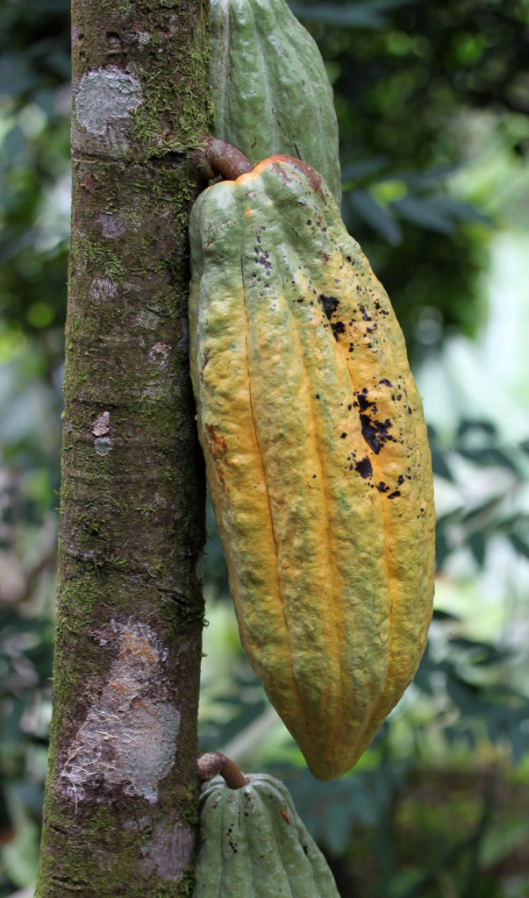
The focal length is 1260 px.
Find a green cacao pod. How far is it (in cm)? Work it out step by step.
Pixel: (310, 457)
Edge pixels: (266, 160), (355, 758)
Size in the image = √((355 - 266)² + (758 - 160)²) = 605 px
Physical size ≈ 18.7 cm
Distance = focal length · physical size / size in the image = 1260 · 18.7 / 605 = 38.9 cm
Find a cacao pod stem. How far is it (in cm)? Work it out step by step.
Pixel: (223, 160)
Edge pixels: (200, 148), (251, 171)
Size in the image = √((251 - 200)² + (171 - 148)²) = 56 px
Physical size ≈ 1.8 cm
Distance = focal length · physical size / size in the image = 1260 · 1.8 / 56 = 40.5 cm
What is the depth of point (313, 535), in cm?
38.4
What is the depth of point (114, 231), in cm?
39.3
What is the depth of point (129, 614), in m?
0.398
